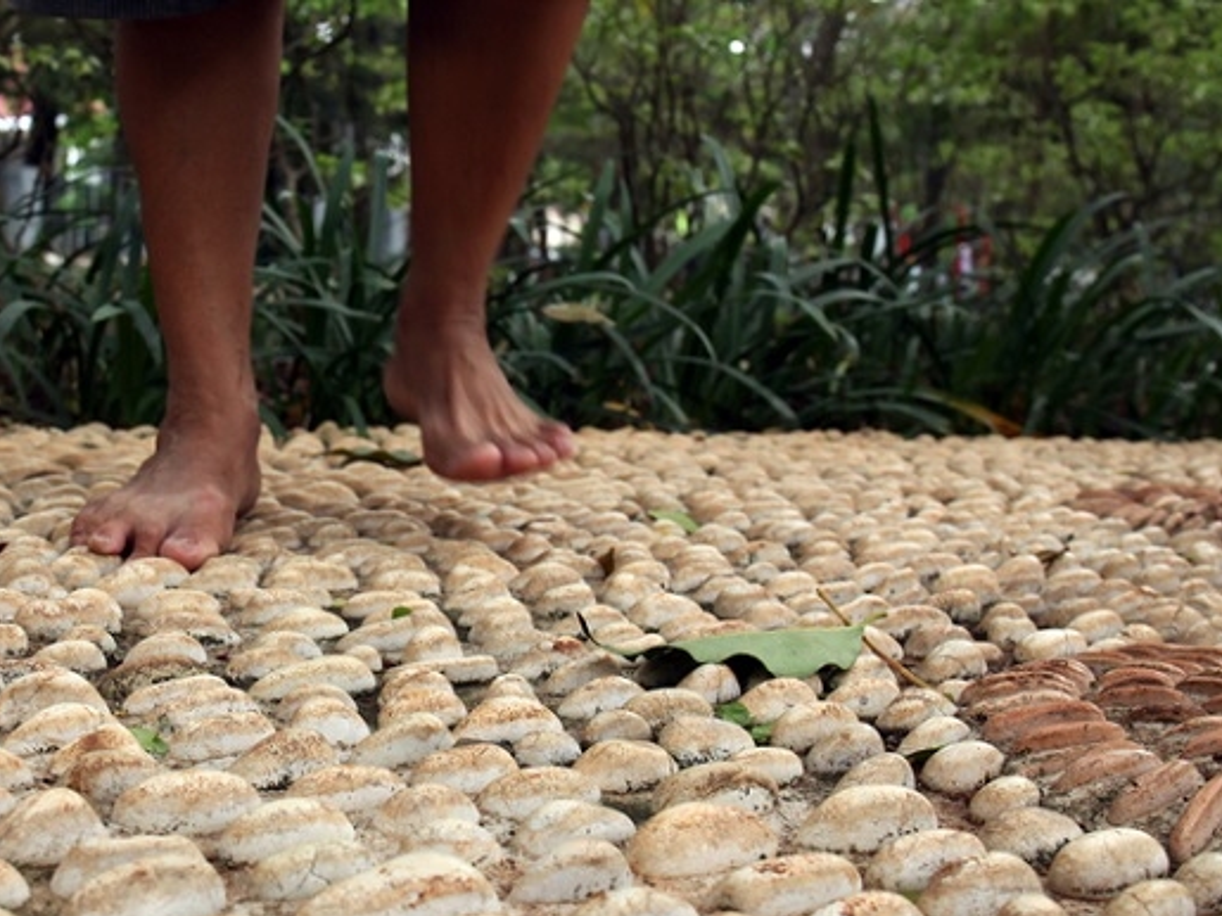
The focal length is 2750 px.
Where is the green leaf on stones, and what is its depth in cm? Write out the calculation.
Position in the image: (760, 649)
Opposite edges: (589, 639), (864, 644)
Size in the image = sqrt((864 - 589)^2 + (644 - 639)^2) = 275 px
Physical size: about 10.2 cm
Depth = focal length * physical size / size in the image = 2750 * 10.2 / 275 = 102.0 cm
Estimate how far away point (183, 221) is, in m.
1.22
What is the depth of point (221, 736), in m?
0.93
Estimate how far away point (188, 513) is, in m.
1.18
